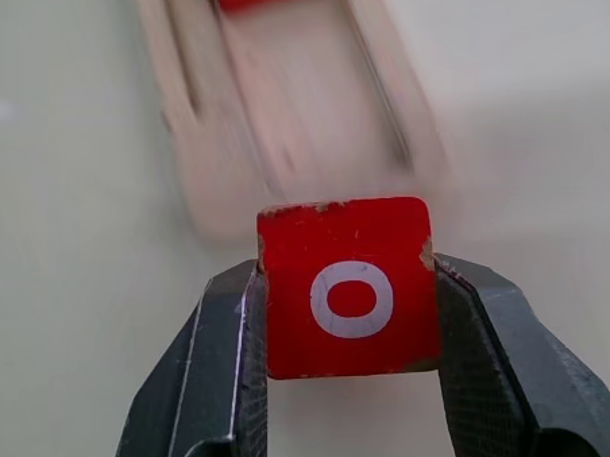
If you measured straight from the spot at [193, 185] to the spot at [378, 35] with a ruler, what would you get? Tell me briefly.
~6.3 centimeters

Depth estimate for the spot at [383, 356], please. Answer in a sentence.
The spot at [383, 356] sits about 9.2 centimeters away.

Need to know the nearer one: the spot at [208, 210] or the spot at [379, 348]. Answer in a sentence.
The spot at [379, 348] is the nearer one.

With the spot at [220, 282] as zero, what's the depth of the spot at [193, 185]? Answer in a sentence.
The spot at [193, 185] is farther by 3.3 centimeters.

What's the distance between the spot at [220, 282] and the spot at [383, 356]? Tell me briefly.
Around 3.1 centimeters.

